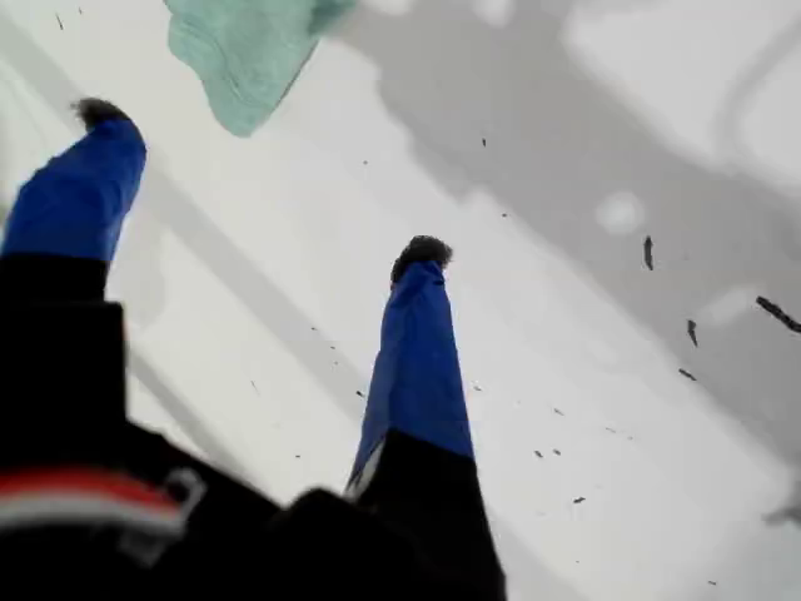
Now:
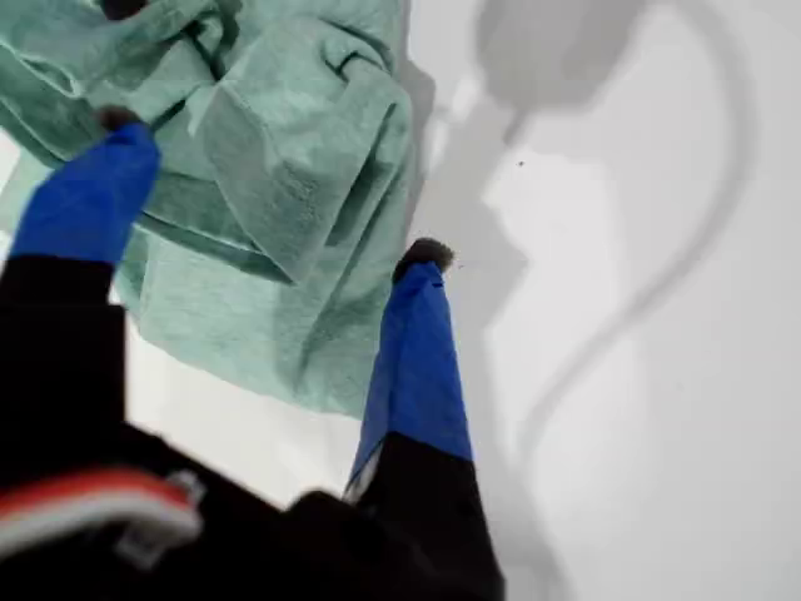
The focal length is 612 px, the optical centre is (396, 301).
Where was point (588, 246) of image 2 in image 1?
out of view
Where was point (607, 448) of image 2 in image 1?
out of view
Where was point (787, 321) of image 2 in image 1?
out of view
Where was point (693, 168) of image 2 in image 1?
out of view
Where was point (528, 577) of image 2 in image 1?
out of view
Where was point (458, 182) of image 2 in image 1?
out of view
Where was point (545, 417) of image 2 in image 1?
out of view
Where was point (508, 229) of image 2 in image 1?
out of view
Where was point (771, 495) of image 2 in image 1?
out of view
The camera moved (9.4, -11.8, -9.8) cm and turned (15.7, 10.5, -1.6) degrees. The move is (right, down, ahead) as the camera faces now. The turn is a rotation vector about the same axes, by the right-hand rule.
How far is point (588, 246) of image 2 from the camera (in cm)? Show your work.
In image 1: out of view, so can't triangulate
Depth by eye ≈ 21.3 cm
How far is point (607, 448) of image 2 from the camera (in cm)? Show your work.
In image 1: out of view, so can't triangulate
Depth by eye ≈ 22.9 cm
